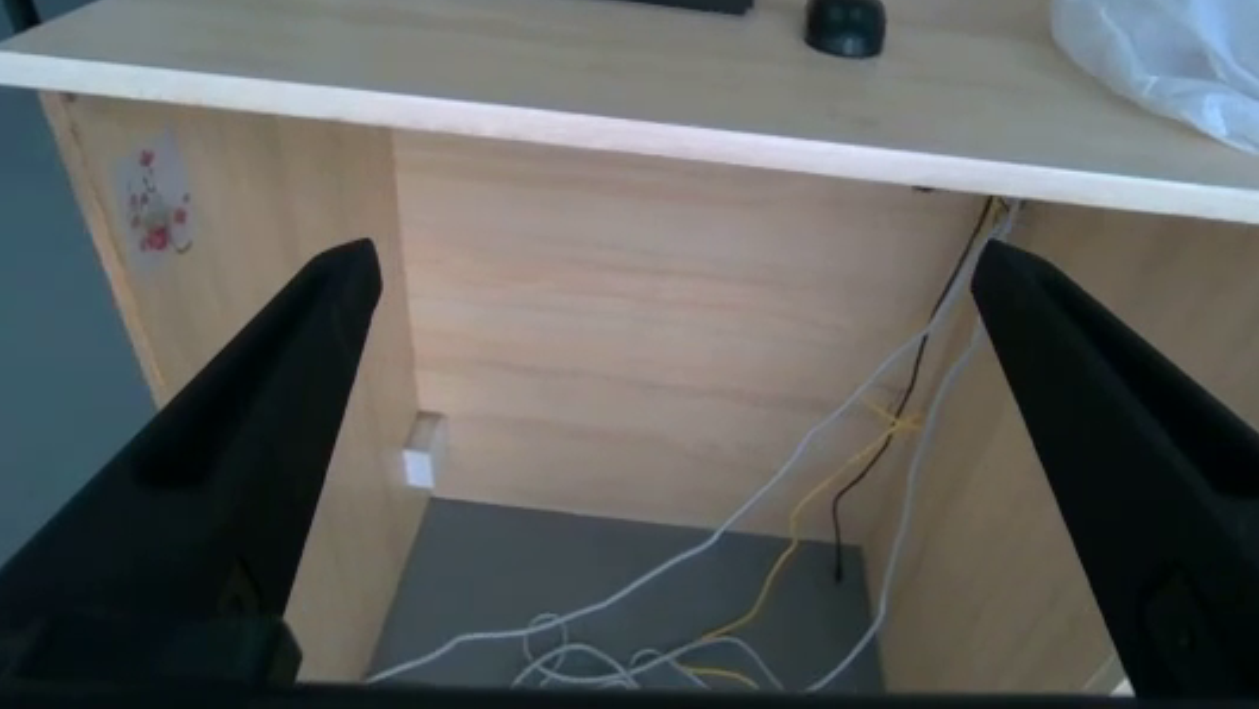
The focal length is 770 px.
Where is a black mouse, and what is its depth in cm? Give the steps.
Position in the image: (846, 10)
Edges: (805, 22), (884, 22)
Size in the image = 884 - 805 = 79 px
True size: about 4.9 cm
Distance from the camera = focal length * true size / size in the image = 770 * 4.9 / 79 = 47.8 cm
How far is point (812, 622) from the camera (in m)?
1.15
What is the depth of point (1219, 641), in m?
0.08
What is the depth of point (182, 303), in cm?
54.9
